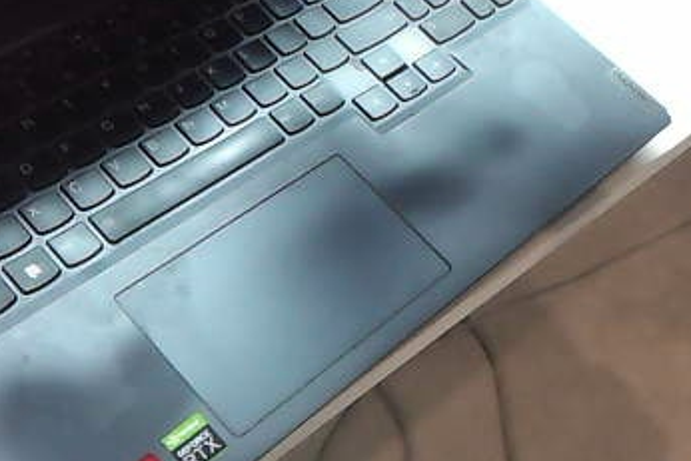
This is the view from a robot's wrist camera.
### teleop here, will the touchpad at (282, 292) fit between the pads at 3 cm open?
No.

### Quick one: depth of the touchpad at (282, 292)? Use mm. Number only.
370

